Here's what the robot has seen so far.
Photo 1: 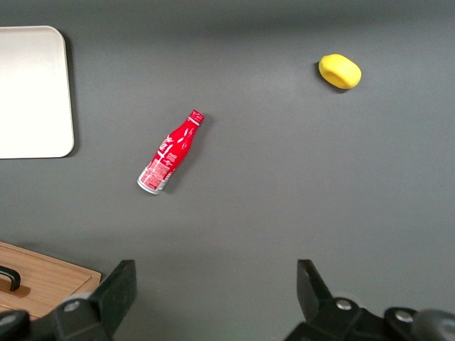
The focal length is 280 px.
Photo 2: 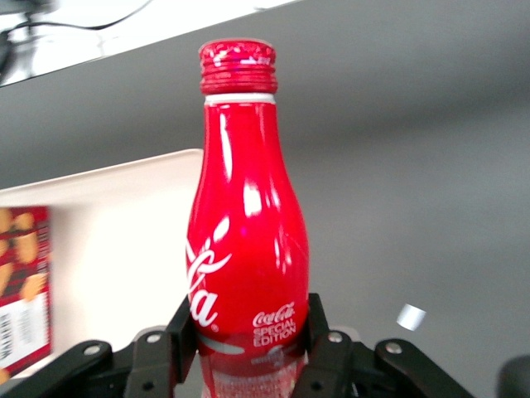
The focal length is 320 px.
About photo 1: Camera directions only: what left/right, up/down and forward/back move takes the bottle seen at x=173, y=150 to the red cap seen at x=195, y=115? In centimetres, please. right by 4.1 cm, up by 7.1 cm, forward by 0.9 cm
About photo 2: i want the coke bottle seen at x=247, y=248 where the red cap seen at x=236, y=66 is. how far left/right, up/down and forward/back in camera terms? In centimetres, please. left by 0.3 cm, up by 5.7 cm, back by 0.3 cm
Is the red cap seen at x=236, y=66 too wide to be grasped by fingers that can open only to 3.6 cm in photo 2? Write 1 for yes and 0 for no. 0
